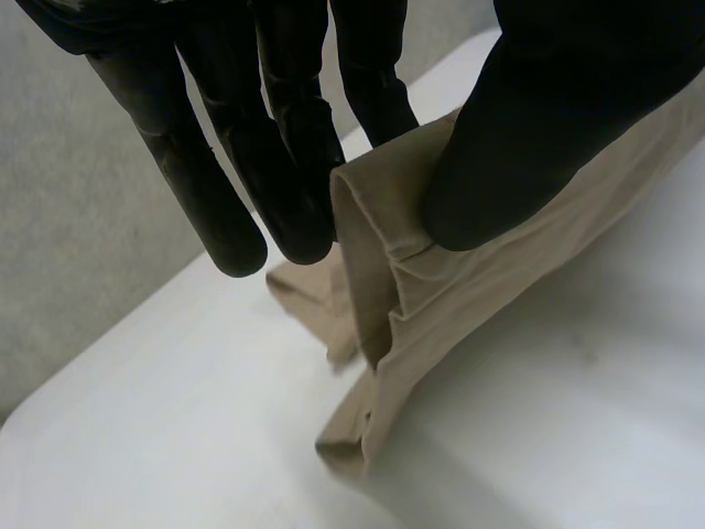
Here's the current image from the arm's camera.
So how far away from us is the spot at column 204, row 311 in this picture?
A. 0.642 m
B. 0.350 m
A
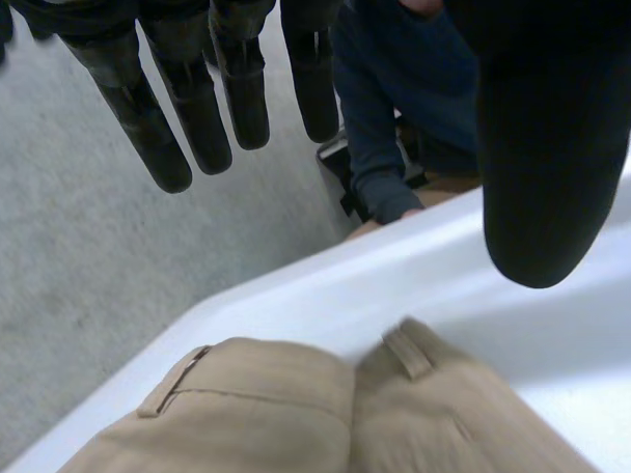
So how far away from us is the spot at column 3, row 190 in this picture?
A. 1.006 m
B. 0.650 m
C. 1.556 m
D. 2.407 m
B
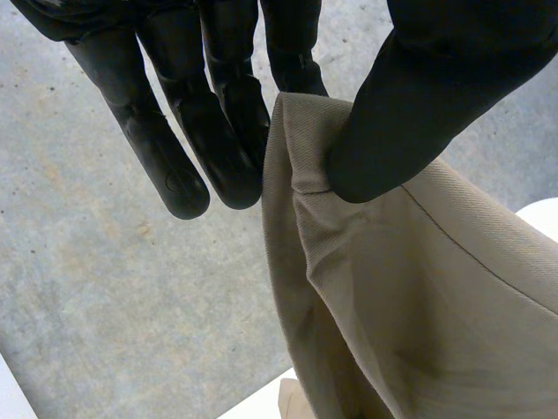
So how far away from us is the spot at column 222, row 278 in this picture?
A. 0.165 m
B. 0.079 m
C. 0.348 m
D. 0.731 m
D
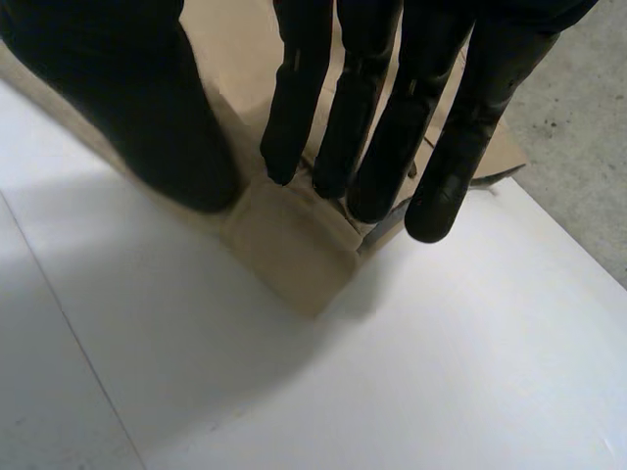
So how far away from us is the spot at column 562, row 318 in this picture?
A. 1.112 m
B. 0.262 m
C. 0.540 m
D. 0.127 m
B
